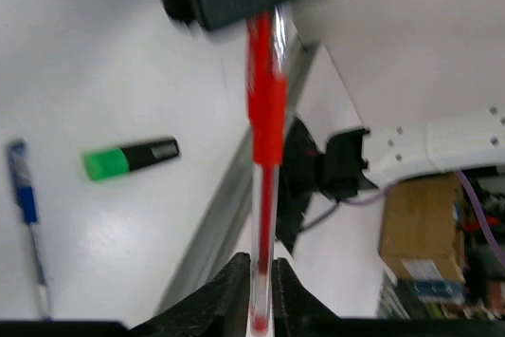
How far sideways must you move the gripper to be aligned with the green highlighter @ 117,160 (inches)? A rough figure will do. My estimate is 5 inches left.
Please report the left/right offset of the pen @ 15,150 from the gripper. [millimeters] 194 millimeters left or so.
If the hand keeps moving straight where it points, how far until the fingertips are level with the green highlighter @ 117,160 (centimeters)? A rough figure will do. Looks like 17 centimeters.
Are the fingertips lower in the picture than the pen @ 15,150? Yes.
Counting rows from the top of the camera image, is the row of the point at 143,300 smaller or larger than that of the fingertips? The row number is larger for the point at 143,300.
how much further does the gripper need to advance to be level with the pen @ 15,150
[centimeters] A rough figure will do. The pen @ 15,150 is 14 centimeters ahead.
